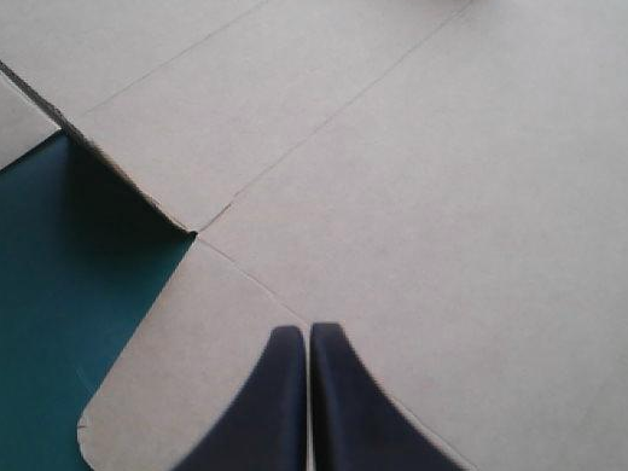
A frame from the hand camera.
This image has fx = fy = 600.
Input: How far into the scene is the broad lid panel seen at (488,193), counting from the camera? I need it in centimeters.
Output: approximately 31.8cm
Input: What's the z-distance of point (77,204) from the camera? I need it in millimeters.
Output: approximately 296mm
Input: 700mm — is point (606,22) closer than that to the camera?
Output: yes
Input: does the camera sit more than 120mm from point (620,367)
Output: yes
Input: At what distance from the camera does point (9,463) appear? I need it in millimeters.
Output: approximately 236mm
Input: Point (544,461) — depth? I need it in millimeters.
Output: approximately 253mm
